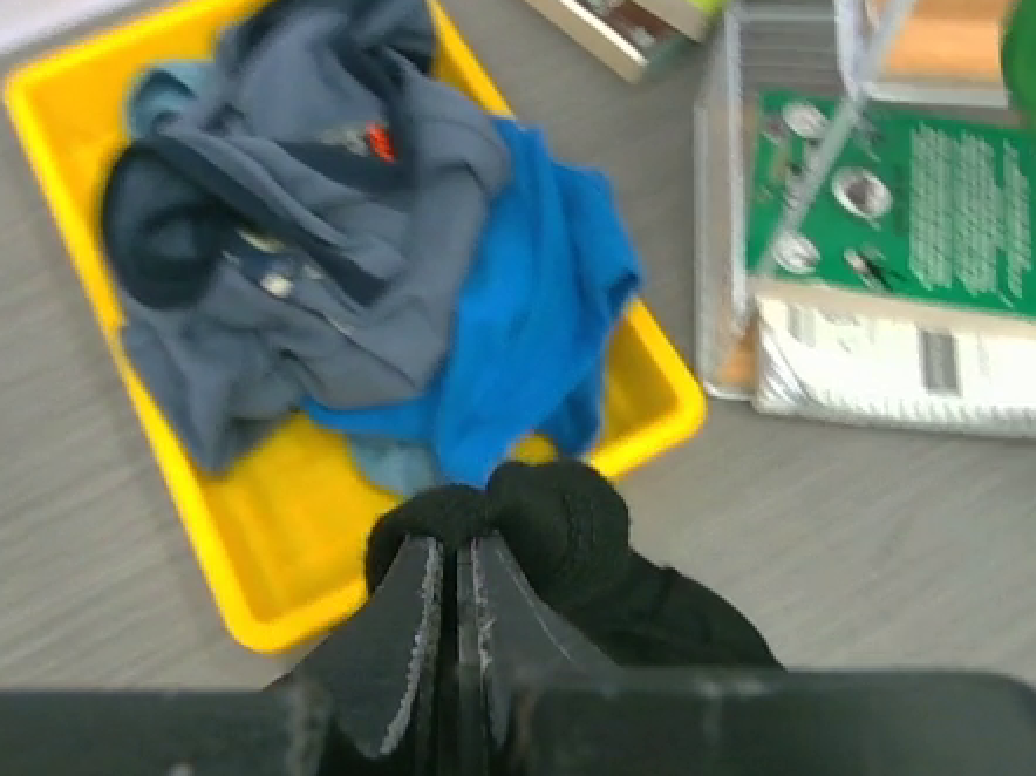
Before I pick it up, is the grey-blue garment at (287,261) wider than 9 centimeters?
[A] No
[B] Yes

[B] Yes

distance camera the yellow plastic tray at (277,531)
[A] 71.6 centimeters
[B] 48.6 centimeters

[B] 48.6 centimeters

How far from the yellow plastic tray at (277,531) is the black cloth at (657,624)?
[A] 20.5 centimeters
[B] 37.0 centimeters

[A] 20.5 centimeters

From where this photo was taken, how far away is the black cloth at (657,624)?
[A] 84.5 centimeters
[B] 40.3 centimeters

[B] 40.3 centimeters

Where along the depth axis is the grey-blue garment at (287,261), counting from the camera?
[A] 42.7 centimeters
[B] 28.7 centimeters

[A] 42.7 centimeters

